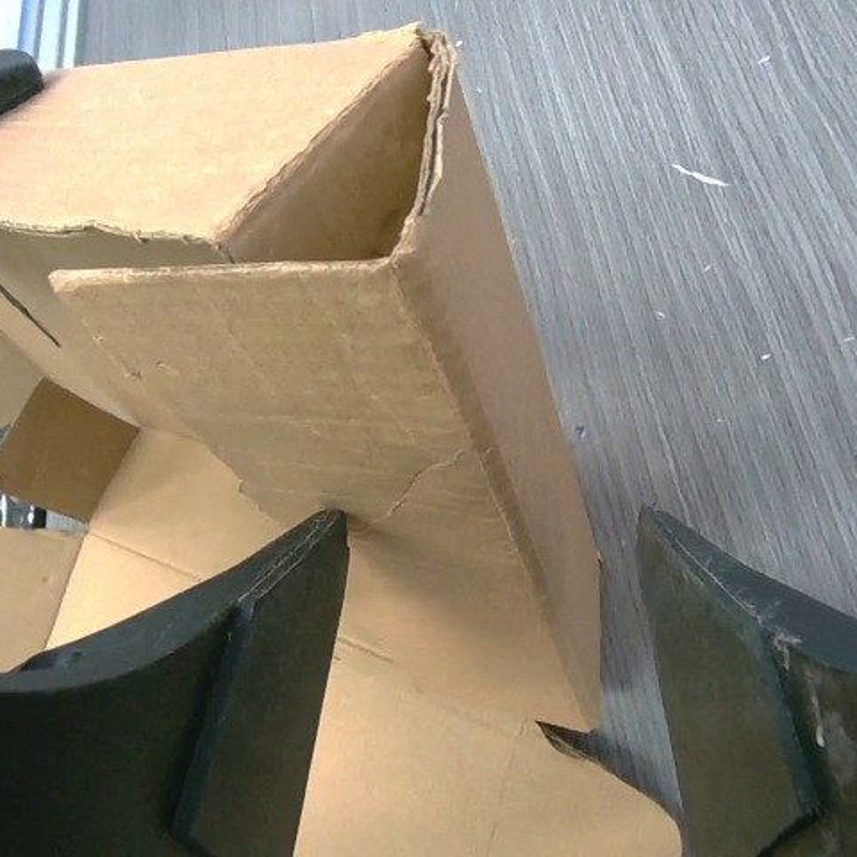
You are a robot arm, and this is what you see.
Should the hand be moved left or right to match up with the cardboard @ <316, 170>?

Looks like left.

